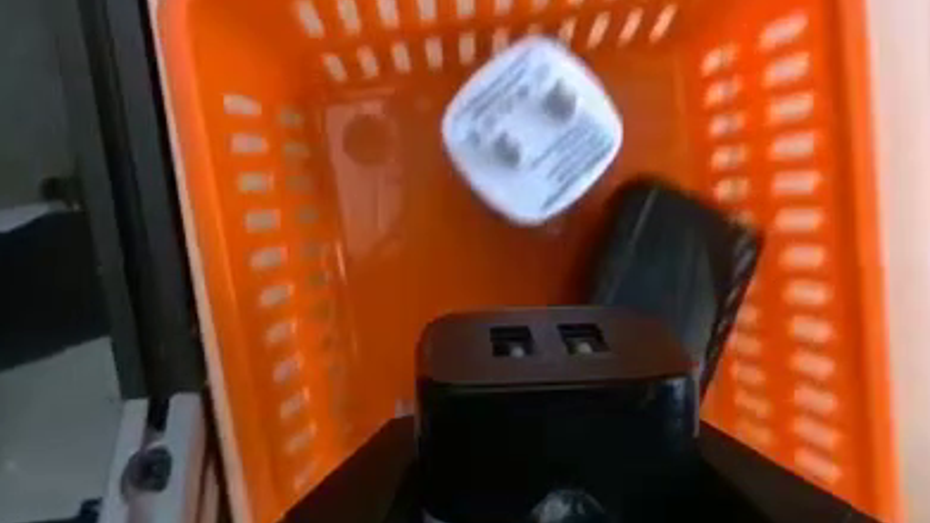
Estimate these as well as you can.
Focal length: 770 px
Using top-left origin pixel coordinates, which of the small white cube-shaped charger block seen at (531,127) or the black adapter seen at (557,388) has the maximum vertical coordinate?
the black adapter
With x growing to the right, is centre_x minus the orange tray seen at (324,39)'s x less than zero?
no
